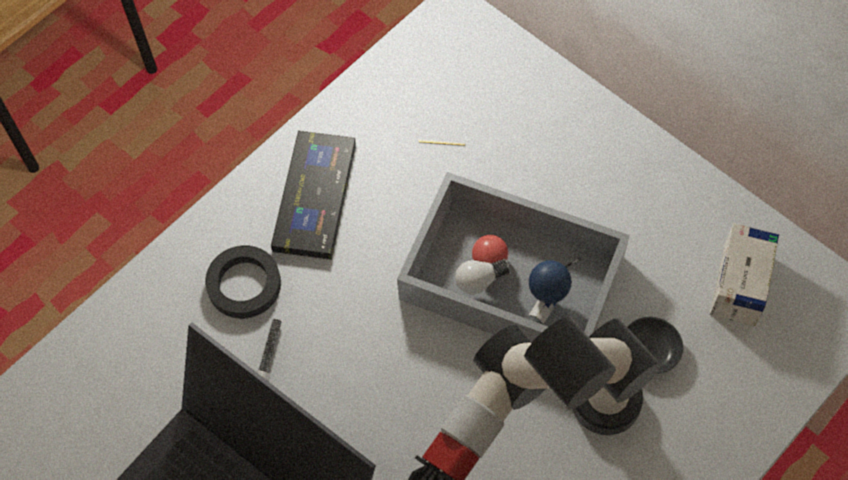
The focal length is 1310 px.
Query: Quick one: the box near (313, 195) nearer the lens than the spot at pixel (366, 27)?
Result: Yes.
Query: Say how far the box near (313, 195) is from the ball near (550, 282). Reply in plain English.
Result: roughly 0.42 m
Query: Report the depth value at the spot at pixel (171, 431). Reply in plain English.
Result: The depth is 1.93 m.
